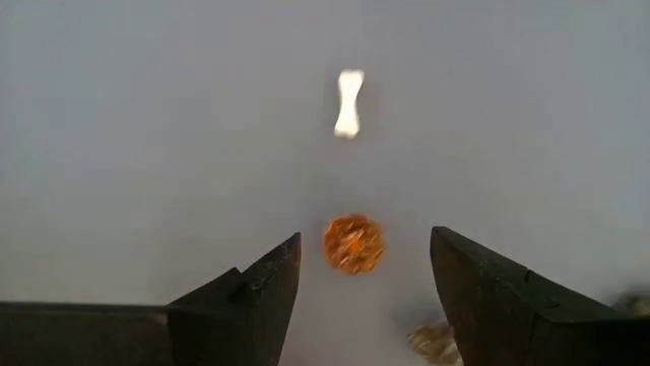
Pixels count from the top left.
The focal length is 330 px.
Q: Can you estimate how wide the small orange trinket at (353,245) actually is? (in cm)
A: 2.3 cm or so.
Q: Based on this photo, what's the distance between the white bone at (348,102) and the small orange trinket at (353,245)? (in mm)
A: I'd say 56 mm.
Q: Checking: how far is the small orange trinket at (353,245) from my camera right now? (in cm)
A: I'd estimate 12.5 cm.
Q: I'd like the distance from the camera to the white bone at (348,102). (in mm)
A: 130 mm or so.
